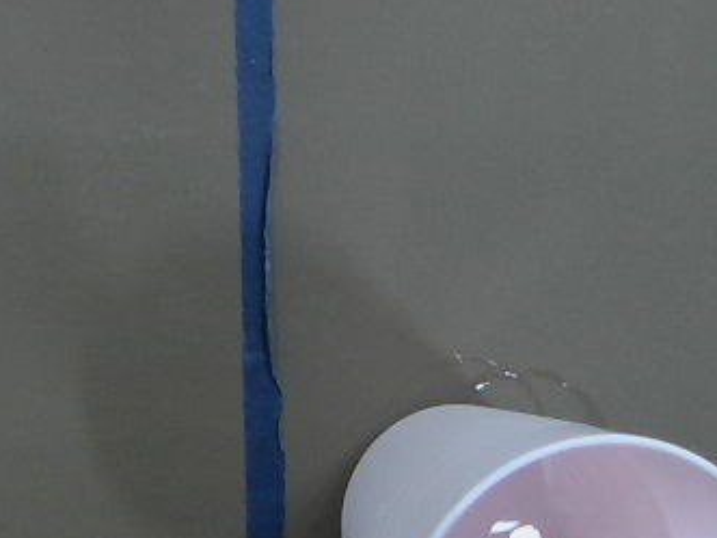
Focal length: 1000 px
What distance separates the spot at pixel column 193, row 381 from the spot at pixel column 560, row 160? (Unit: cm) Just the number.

11.2

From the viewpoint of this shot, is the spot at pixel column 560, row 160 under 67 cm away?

yes

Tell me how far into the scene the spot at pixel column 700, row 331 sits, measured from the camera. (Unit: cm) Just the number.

28.2

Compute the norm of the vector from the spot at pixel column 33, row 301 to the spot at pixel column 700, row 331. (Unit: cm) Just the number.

17.6

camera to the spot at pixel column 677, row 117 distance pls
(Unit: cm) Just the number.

27.8

